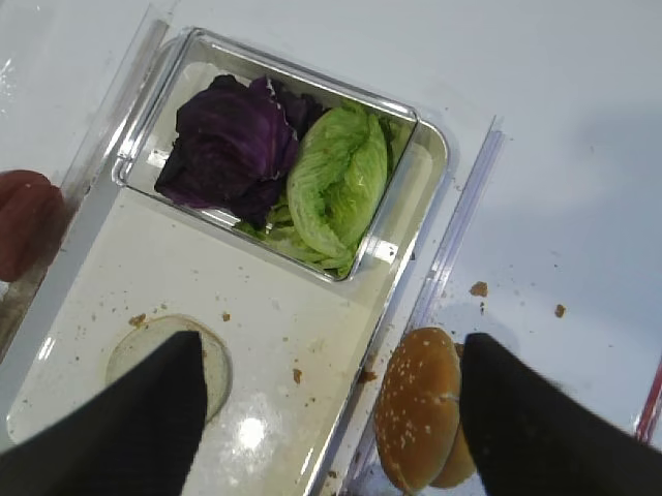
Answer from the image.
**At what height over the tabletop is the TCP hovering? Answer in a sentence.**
I'd estimate 0.266 m.

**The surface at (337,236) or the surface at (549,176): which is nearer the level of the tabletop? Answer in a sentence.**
It's the surface at (549,176).

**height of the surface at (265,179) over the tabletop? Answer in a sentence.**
Its height is 0.035 m.

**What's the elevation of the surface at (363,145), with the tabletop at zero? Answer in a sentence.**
It's 0.042 m up.

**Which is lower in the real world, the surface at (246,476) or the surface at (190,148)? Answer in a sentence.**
The surface at (246,476) is lower.

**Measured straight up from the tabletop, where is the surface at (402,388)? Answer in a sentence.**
Its height is 0.083 m.

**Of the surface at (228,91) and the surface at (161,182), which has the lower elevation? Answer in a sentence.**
It's the surface at (161,182).

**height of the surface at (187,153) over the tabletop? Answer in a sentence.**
Its height is 0.035 m.

